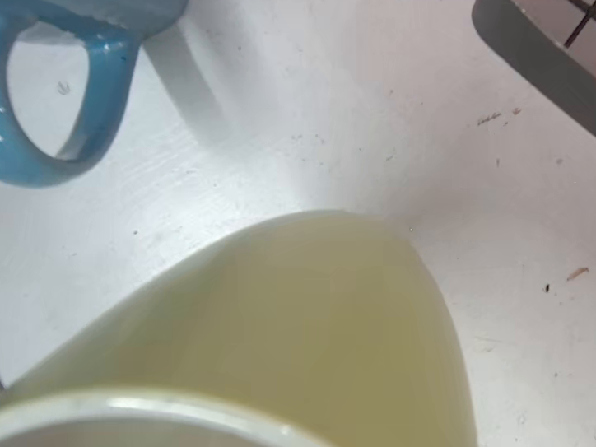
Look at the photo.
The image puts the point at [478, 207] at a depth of 21 cm.
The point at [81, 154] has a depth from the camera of 18 cm.
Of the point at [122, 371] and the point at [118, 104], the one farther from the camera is the point at [118, 104].
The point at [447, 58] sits 21 cm from the camera.
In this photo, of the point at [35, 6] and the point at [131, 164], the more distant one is the point at [131, 164].
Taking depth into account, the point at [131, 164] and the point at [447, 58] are 13 cm apart.
